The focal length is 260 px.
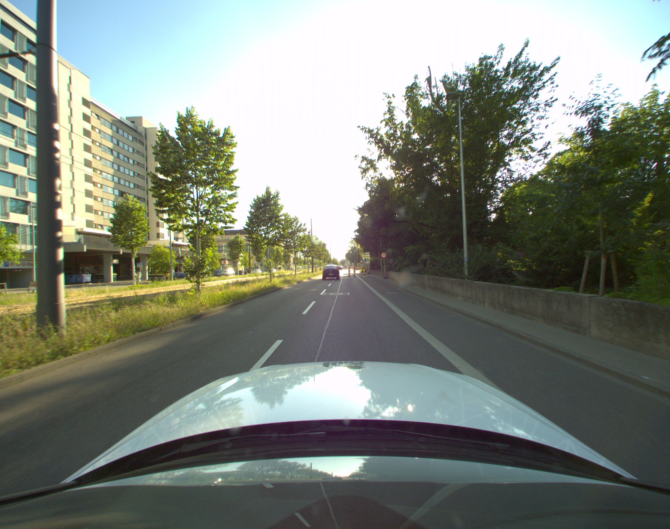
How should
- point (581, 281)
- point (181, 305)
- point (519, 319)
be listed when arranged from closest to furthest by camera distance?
point (519, 319)
point (581, 281)
point (181, 305)

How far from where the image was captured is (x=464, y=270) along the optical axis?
1104 centimetres

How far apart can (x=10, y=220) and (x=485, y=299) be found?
154 feet

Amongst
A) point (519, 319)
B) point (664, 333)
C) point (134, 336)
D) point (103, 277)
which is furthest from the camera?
point (103, 277)

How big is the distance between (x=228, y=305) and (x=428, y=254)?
40.9 feet

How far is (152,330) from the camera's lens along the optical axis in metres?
5.94

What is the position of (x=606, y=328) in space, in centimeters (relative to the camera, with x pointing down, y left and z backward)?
(111, -478, -441)

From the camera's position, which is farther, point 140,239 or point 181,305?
point 140,239

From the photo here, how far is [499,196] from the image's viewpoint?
13405mm

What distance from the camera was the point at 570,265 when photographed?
8.06 metres

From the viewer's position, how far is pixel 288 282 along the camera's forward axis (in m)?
21.9

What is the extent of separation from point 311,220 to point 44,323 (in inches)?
1602

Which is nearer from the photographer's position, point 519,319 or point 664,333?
point 664,333

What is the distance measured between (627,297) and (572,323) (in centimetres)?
103

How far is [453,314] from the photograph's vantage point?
790 centimetres

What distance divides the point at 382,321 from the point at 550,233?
6.83 m

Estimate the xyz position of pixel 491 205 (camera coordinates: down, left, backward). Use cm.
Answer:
(-300, -801, -1295)

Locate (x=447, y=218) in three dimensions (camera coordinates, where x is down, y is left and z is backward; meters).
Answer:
(-2.78, -6.91, -15.53)

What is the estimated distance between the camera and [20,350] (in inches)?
171

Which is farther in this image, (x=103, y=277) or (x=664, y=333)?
(x=103, y=277)

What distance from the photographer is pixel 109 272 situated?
137 feet

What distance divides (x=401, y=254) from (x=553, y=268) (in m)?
17.1

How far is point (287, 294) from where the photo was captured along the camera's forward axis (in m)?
14.2
